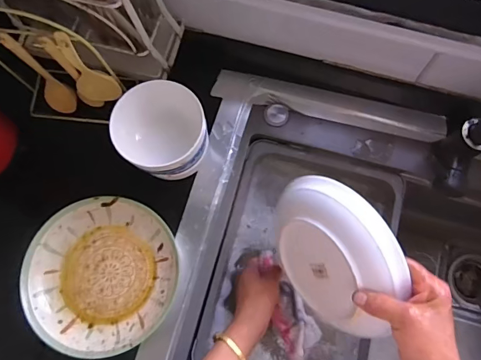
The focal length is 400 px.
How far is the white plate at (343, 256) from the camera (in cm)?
45.4
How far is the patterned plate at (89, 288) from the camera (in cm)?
54.7
